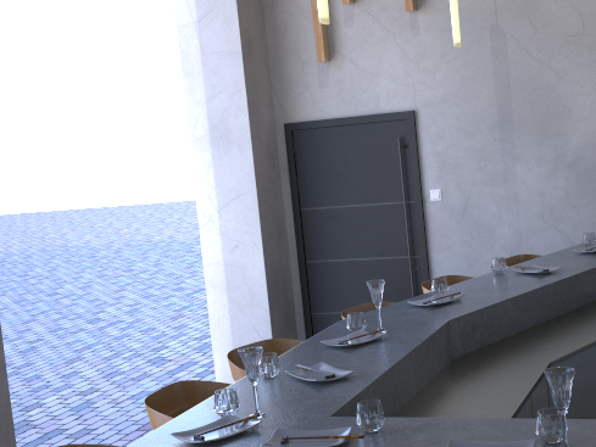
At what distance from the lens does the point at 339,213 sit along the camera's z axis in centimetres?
802

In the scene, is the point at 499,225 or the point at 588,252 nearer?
the point at 588,252

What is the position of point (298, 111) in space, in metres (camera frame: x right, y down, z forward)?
(0.00, -0.84, 8.05)

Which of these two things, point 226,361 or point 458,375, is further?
point 226,361

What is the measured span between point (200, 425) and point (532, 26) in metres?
4.69

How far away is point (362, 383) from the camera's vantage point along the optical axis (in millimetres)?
3867

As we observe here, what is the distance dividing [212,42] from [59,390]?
3.57m

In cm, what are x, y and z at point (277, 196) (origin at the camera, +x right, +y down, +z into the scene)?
(-15, -20, 809)

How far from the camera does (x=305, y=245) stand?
26.8 ft

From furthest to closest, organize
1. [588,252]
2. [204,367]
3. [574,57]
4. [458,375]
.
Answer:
1. [204,367]
2. [574,57]
3. [588,252]
4. [458,375]

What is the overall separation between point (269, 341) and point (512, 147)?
10.0ft

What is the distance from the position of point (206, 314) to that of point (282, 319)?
184 inches

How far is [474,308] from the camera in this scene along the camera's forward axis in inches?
199

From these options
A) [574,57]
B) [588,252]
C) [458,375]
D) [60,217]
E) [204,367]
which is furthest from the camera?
[60,217]

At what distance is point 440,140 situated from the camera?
766cm

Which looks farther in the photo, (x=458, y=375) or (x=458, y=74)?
(x=458, y=74)

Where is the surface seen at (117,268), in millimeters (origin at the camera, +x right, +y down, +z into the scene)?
(-3016, 755, 18142)

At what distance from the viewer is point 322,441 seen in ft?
10.5

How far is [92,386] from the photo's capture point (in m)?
9.48

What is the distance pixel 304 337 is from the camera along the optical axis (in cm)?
827

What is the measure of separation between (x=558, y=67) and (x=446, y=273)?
165 cm

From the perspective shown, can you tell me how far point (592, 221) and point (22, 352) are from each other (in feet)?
21.5

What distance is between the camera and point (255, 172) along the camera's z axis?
25.5ft
